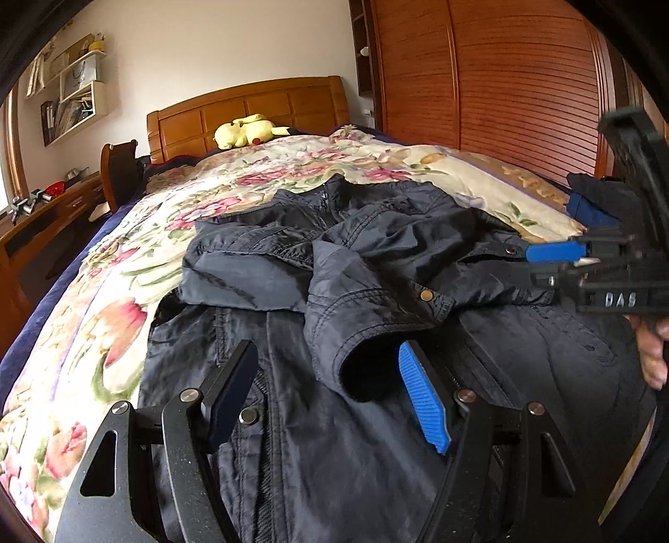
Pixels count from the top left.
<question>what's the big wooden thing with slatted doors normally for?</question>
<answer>Storing clothes.</answer>
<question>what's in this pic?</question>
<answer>A bedroom seen from a gripper camera, with a dark jacket spread on a floral-covered bed, a wooden headboard and a wooden wardrobe behind it.</answer>
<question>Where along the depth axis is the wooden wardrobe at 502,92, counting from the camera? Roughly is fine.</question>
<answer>58 cm.</answer>
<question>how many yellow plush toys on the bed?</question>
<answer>There is one yellow plush toy.</answer>
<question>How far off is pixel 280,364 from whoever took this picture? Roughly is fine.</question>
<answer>19 cm.</answer>
